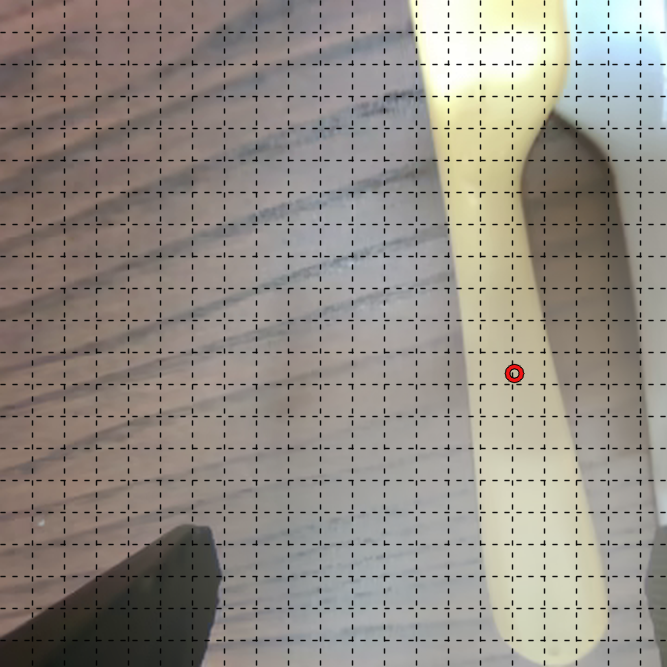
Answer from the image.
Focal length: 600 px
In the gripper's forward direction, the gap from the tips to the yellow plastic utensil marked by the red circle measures two centimetres.
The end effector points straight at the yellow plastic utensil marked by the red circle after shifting two centimetres right and two centimetres up.
